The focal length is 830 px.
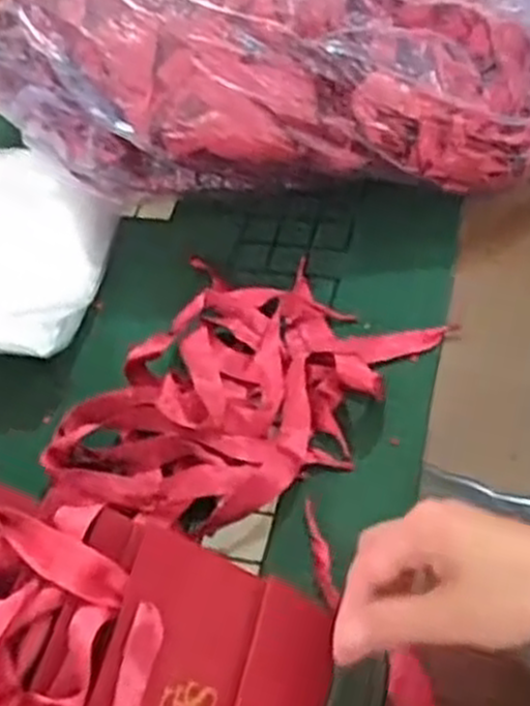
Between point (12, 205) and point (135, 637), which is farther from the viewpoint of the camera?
point (12, 205)

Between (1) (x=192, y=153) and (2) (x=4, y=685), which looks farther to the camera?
(1) (x=192, y=153)

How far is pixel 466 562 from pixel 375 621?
0.05 metres

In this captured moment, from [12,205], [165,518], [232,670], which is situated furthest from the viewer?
[12,205]

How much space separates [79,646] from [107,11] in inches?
16.73

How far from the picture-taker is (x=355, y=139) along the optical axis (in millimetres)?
563

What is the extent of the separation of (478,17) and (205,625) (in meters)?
0.43

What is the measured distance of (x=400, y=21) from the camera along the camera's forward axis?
1.917 ft

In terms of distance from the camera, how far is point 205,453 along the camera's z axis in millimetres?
530

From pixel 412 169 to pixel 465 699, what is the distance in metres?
0.35

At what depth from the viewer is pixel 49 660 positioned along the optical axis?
0.38 meters

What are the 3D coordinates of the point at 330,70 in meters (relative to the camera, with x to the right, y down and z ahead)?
(0.045, -0.192, 0.547)

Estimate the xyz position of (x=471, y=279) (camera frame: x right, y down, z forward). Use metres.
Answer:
(0.151, -0.054, 0.590)

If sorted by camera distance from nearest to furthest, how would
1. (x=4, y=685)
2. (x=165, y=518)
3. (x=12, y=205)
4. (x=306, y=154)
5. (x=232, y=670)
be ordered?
(x=4, y=685)
(x=232, y=670)
(x=165, y=518)
(x=306, y=154)
(x=12, y=205)

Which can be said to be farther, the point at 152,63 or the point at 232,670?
the point at 152,63

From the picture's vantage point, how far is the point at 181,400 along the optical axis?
1.753 feet

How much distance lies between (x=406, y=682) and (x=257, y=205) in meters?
0.37

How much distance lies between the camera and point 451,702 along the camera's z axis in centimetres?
50.4

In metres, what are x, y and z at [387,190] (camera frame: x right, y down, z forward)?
(0.093, -0.124, 0.615)

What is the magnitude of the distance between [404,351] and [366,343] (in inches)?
1.03

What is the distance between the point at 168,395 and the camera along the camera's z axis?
21.17 inches

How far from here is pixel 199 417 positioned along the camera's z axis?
1.730 ft

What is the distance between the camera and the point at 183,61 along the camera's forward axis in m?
0.55
